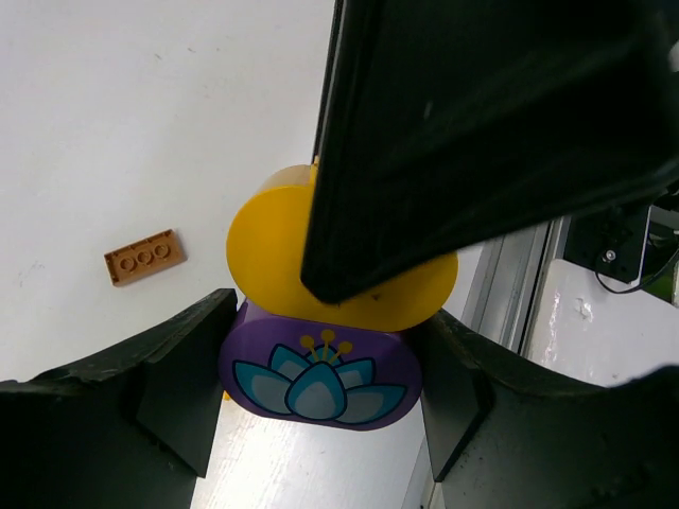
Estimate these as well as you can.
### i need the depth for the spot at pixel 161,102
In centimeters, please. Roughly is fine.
44 centimeters

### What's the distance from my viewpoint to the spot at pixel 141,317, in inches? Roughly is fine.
15 inches

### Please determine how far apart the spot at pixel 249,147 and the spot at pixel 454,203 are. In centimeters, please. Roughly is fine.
37 centimeters

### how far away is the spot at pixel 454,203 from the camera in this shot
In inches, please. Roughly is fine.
3 inches

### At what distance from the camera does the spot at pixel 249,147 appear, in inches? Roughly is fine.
17 inches

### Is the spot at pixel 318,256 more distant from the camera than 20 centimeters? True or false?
False

